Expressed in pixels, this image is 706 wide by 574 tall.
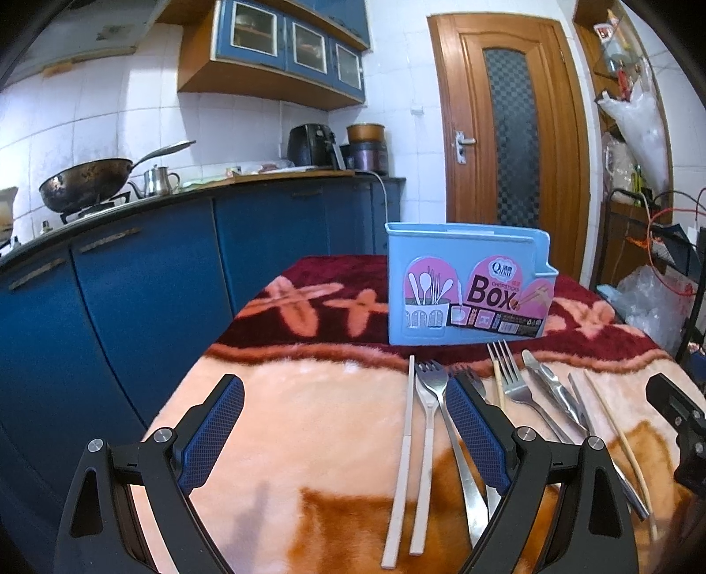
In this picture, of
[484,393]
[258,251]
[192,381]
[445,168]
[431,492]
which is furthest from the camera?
[445,168]

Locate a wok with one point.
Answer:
(84, 181)

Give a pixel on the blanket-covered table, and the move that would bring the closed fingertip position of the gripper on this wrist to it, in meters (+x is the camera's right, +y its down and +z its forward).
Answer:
(287, 398), offset (-0.048, 0.042, 0.076)

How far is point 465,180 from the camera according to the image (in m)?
1.26

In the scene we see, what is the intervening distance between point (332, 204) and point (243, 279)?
487mm

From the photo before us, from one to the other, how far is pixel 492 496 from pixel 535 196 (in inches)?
60.54

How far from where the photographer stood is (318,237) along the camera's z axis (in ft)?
3.28

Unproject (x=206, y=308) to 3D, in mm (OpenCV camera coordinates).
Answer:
(-371, 16, 651)

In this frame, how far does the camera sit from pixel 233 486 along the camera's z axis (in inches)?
5.13

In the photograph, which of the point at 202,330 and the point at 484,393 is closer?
the point at 484,393

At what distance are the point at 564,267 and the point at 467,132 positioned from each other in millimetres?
917

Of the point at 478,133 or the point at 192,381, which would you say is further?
the point at 478,133

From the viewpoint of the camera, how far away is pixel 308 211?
0.92 meters

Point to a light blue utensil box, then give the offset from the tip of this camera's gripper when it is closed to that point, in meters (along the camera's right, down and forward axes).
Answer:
(468, 287), offset (0.113, -0.048, 0.106)

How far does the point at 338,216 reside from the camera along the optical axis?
107.9cm

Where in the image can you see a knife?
(552, 389)

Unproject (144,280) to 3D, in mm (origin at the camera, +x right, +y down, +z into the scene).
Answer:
(-456, -48, 487)

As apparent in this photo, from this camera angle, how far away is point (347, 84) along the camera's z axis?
120.7 centimetres

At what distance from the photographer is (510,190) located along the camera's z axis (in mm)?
1181

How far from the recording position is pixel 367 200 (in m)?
1.25

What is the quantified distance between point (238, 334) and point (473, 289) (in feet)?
0.85

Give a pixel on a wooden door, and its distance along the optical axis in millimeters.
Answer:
[508,146], 1085 millimeters
